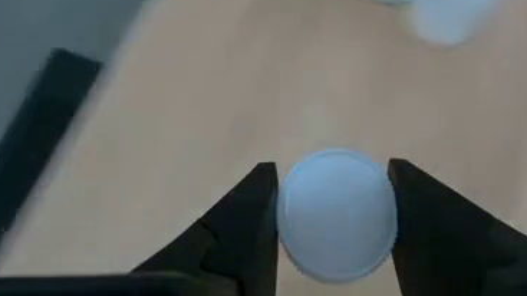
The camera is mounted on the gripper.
* **the white cap located at 335,201 width estimate:** 24 mm
* **camera-to-white cap located at 335,201 distance:** 92 mm
